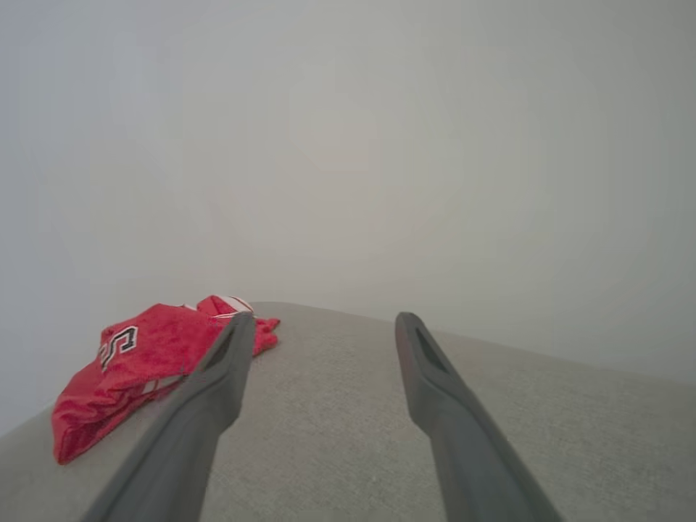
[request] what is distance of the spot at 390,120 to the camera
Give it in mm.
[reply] 506mm
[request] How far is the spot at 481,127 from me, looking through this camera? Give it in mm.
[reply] 446mm
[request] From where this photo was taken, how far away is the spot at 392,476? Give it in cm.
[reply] 19.5cm
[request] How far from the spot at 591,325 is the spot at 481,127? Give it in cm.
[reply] 27.6cm
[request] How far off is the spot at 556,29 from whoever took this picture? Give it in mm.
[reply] 375mm
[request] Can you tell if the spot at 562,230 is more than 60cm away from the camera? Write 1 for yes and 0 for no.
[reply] 0
